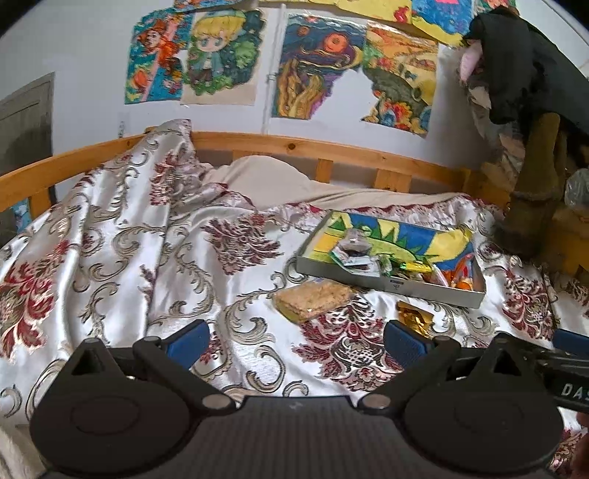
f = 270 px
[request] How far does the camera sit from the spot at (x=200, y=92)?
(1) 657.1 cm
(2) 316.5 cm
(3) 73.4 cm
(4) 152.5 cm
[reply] 3
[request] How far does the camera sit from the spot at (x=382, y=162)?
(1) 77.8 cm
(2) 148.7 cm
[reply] 1
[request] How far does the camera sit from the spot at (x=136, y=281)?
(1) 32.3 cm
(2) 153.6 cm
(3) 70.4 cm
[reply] 1
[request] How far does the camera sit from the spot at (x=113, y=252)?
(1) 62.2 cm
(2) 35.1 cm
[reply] 2
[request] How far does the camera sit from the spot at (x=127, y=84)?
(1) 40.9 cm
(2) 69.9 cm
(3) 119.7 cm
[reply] 2
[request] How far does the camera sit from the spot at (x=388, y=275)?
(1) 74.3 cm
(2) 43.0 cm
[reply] 2
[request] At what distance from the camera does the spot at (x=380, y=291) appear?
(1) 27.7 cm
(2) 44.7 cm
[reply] 2
